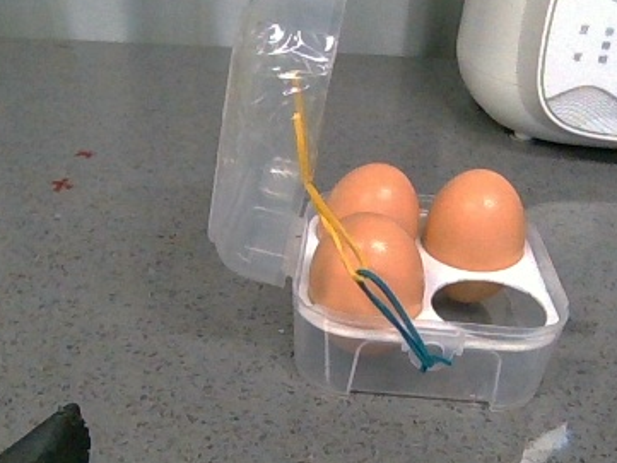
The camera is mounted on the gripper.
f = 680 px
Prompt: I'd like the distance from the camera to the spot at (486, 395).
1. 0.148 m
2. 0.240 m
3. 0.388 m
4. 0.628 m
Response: 2. 0.240 m

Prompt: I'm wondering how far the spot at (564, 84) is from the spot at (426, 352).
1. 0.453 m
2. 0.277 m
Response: 2. 0.277 m

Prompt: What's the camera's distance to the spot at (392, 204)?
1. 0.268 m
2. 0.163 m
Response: 1. 0.268 m

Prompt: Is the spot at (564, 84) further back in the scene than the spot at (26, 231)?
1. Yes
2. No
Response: 1. Yes

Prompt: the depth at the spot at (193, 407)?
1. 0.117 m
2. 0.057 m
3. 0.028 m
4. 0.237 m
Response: 4. 0.237 m

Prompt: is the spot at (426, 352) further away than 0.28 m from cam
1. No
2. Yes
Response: 1. No

